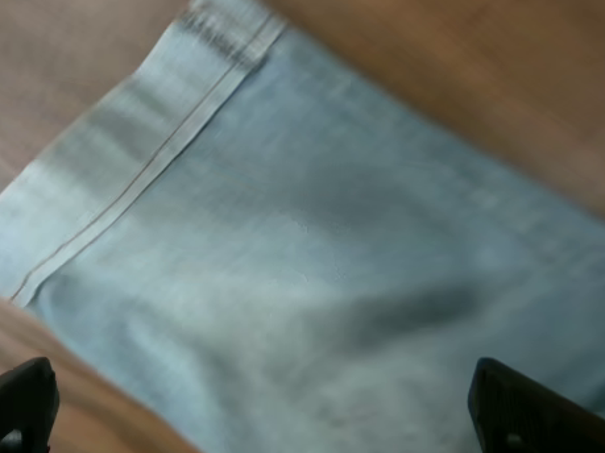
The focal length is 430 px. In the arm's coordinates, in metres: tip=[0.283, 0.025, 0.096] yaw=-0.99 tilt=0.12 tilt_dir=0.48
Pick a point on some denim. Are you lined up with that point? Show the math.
Denim: pixel (261, 241)
Going straight down, the gripper lands at: (262, 222)
Gap right in the image ≈ 0.001 m
Gap up in the image ≈ -0.010 m
Image right, in the arm's axes = (cos(yaw), sin(yaw)) = (cos(-0.99), sin(-0.99)) = (0.549, -0.836)
Image up, in the arm's axes = (-sin(yaw), cos(yaw)) = (0.836, 0.549)
Move = gap right × image right + gap up × image up = 0.001 × (0.549, -0.836) + (-0.010) × (0.836, 0.549) = (-0.008, -0.006) m
Goal = tip + move = (0.283, 0.025) + (-0.008, -0.006) = (0.275, 0.019) m
Length of the move = √((-0.008)² + (-0.006)²) = 0.010 m
Lined up (within 0.02 m)? 0.010 < 0.02, so yes
